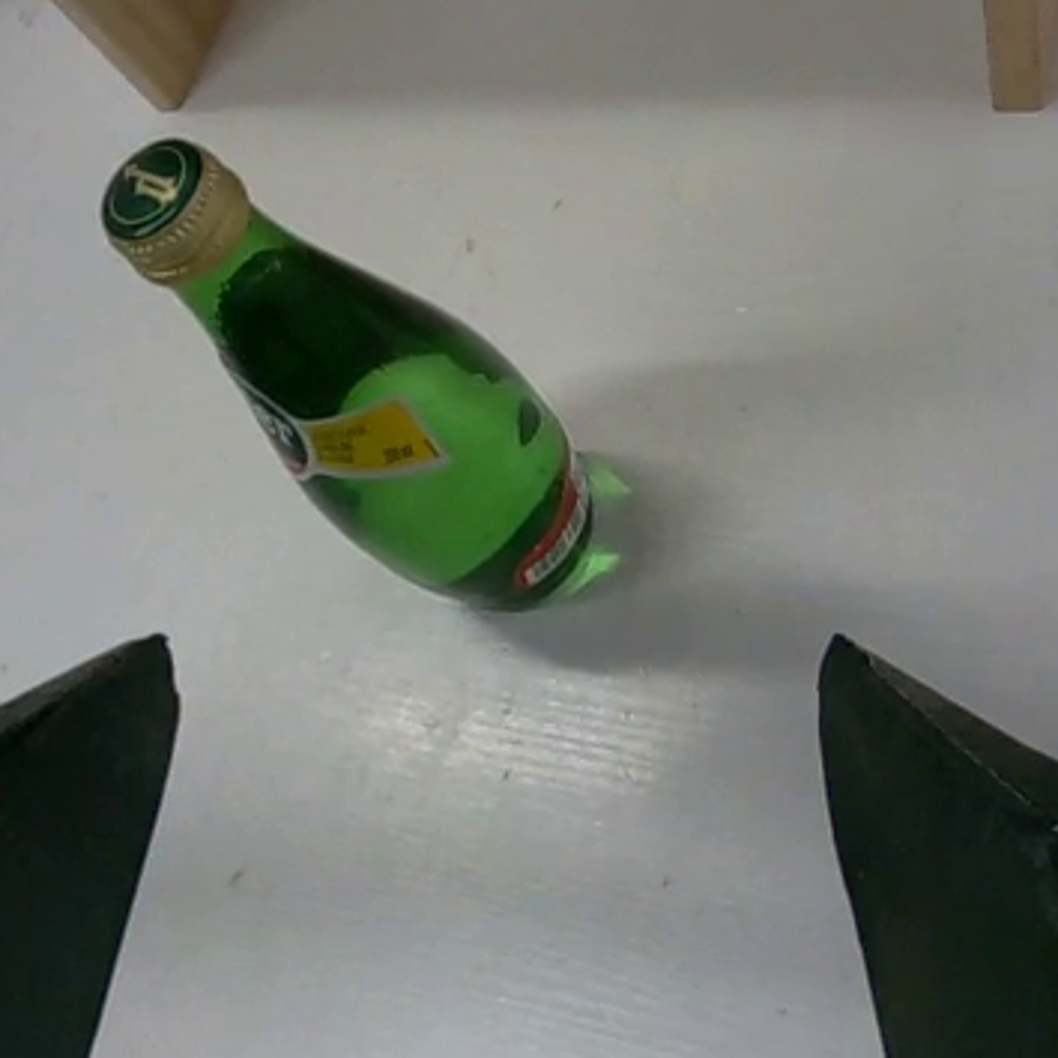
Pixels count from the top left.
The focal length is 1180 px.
### Looking at the picture, what's the actual width of the Perrier bottle?
5.0 cm

### Camera distance of the Perrier bottle?
29.0 cm

